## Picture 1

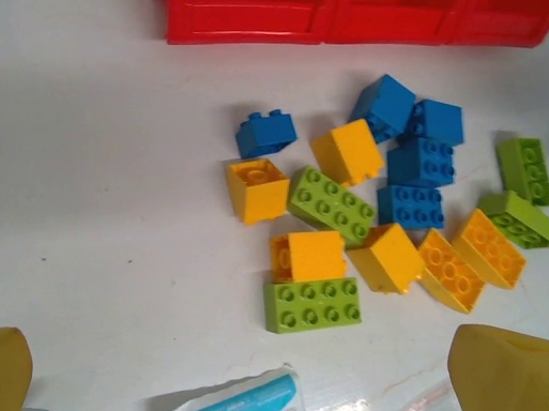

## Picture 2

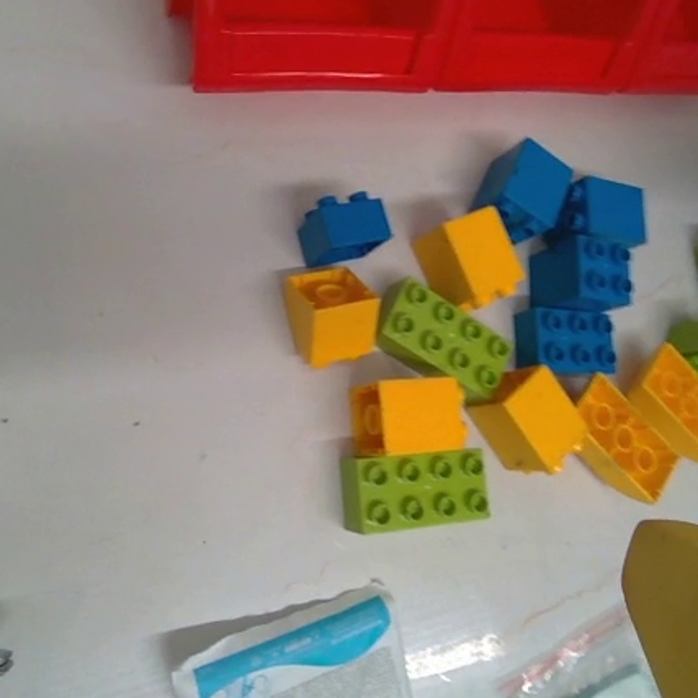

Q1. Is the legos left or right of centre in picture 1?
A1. right

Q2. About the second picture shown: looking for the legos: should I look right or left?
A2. right

